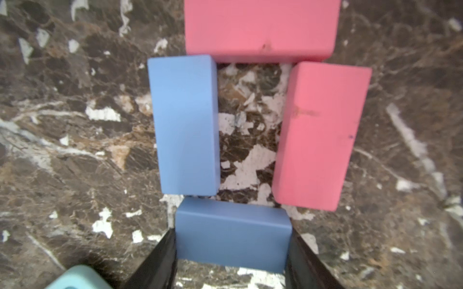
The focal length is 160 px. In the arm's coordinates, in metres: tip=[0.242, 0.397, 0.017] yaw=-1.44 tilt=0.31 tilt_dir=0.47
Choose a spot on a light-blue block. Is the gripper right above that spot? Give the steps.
Light-blue block: at (233, 237)
Where the gripper would land: (230, 237)
Error right in the picture ≈ 0.002 m
Error up in the picture ≈ 0.007 m
Picture right, in the arm's axes = (cos(yaw), sin(yaw)) = (cos(-1.44), sin(-1.44)) = (0.130, -0.991)
Picture up, in the arm's axes = (-sin(yaw), cos(yaw)) = (0.991, 0.130)
Move = error right × picture right + error up × picture up = 0.002 × (0.130, -0.991) + 0.007 × (0.991, 0.130) = (0.007, -0.001) m
Goal = tip + move = (0.242, 0.397) + (0.007, -0.001) = (0.249, 0.396) m
Distance to move = √(0.007² + (-0.001)²) = 0.007 m
Lined up (within 0.02 m)? 0.007 < 0.02, so yes
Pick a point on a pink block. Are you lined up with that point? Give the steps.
Pink block: at (320, 135)
Where the gripper would land: (230, 237)
Error right in the picture ≈ 0.040 m
Error up in the picture ≈ 0.058 m
Picture right, in the arm's axes = (cos(yaw), sin(yaw)) = (cos(-1.44), sin(-1.44)) = (0.130, -0.991)
Picture up, in the arm's axes = (-sin(yaw), cos(yaw)) = (0.991, 0.130)
Move = error right × picture right + error up × picture up = 0.040 × (0.130, -0.991) + 0.058 × (0.991, 0.130) = (0.063, -0.032) m
Goal = tip + move = (0.242, 0.397) + (0.063, -0.032) = (0.305, 0.365) m
Distance to move = √(0.063² + (-0.032)²) = 0.071 m
Lined up (within 0.02 m)? 0.071 ≥ 0.02, so no
